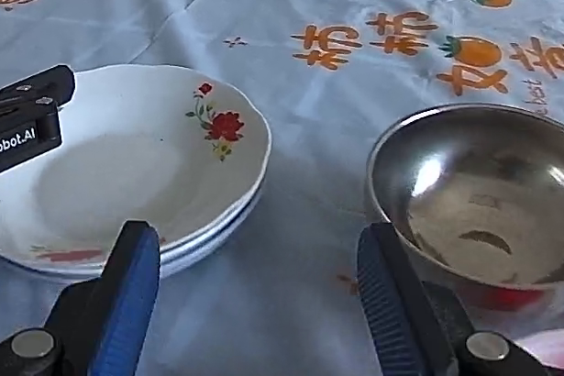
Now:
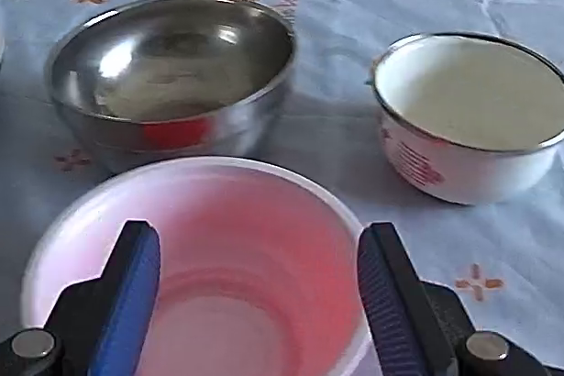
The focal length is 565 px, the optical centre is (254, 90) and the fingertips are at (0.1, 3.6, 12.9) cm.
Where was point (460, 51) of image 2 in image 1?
out of view
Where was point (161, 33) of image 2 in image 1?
[478, 150]
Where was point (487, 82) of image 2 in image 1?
out of view
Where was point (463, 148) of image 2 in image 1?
out of view
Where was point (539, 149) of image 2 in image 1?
out of view
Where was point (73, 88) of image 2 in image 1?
[382, 203]
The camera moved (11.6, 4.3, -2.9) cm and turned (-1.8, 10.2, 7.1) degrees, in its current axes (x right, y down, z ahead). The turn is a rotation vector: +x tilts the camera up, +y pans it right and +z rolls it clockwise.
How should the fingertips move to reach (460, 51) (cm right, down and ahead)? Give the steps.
In image 1: out of view, so can't triangulate
Depth by eye ~ 30.1 cm
Right of the camera ~ 11.6 cm
Down from the camera ~ -2.2 cm
Offset = (right, down, depth) - fingertips = (11.6, -2.2, 30.1) - (0.1, 3.6, 12.9) = (11.5, -5.8, 17.2) cm
Would closing now pinch that exact spot? no
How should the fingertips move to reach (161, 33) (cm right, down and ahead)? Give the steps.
In image 1: (478, 150)
Lens distortion: large, but it mostly cancels out here
Corrected for the turn = (478, 150) rotated by (1.8, -10.2, -7.1) degrees = (372, 109)
Shift in x = 372 - 161 = 211 px
Pixels from centre = 372 - 254 = 118 px
Depth = (focal length * move right - pixels from centre * move ahead) / shift = (565 * 11.6 - 118 * (-2.9)) / 211 = (6554 - (-342.2)) / 211 = 6896.2 / 211 = 32.7 cm
Right of the camera = (x - centre x) * depth / focal length = (161 - 254) * 32.7 / 565 = -5.4 cm
Down from the camera = (y - centre y) * depth / focal length = (33 - 90) * 32.7 / 565 = -3.3 cm
Offset = (right, down, depth) - fingertips = (-5.4, -3.3, 32.7) - (0.1, 3.6, 12.9) = (-5.5, -6.9, 19.8) cm
Would closing now pinch that exact spot? no
